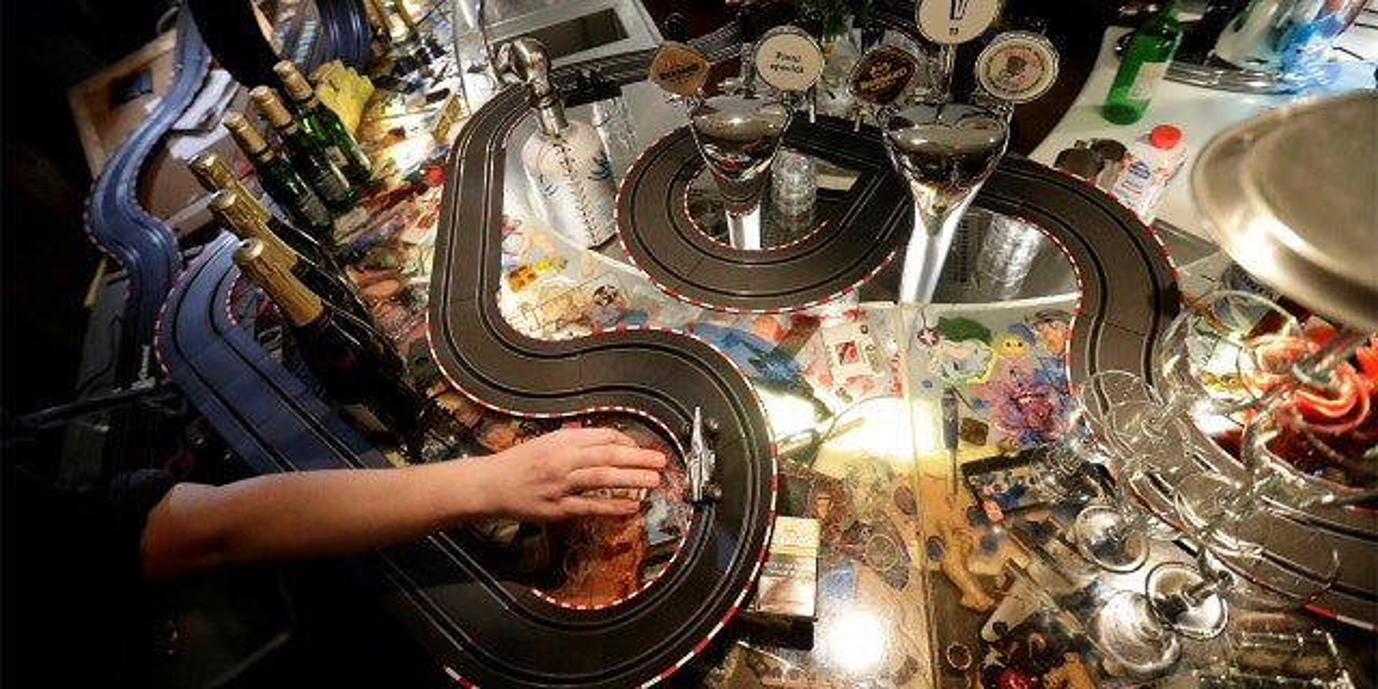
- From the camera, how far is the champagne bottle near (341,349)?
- Approximately 75.3 centimeters.
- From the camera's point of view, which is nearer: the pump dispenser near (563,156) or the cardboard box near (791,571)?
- The cardboard box.
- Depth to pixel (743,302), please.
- Approximately 77.6 centimeters.
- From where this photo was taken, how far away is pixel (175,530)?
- Approximately 63.7 centimeters.
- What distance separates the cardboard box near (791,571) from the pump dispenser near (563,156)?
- Approximately 49.4 centimeters.
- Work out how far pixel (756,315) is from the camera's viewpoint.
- Approximately 77.1 centimeters.
